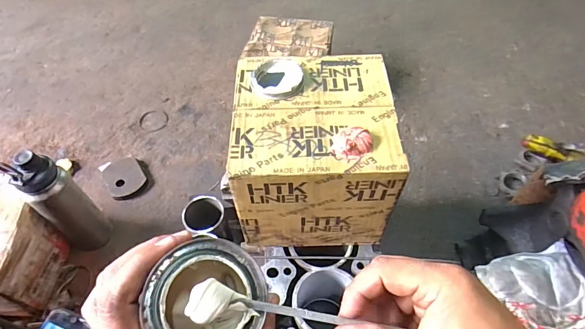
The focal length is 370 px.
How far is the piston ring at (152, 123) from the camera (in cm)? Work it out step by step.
Edges: (138, 121), (168, 121)
Real size ≈ 8.3 cm
Size in the image = 168 - 138 = 30 px
Distance from the camera = focal length * real size / size in the image = 370 * 8.3 / 30 = 102.4 cm
